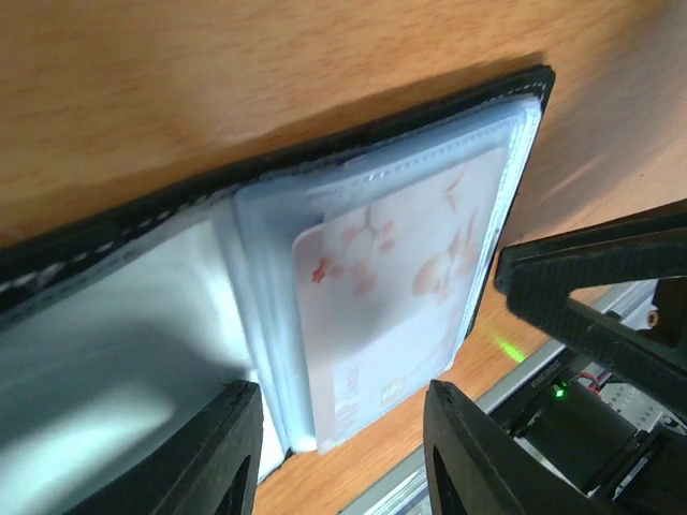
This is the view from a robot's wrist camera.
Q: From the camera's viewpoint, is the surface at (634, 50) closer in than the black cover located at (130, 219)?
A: No
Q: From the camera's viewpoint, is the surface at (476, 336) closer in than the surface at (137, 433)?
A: No
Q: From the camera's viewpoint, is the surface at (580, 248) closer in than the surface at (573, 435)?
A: Yes
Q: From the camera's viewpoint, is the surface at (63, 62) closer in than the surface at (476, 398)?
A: Yes
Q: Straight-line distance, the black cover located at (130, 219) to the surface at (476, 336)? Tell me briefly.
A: Approximately 163mm.
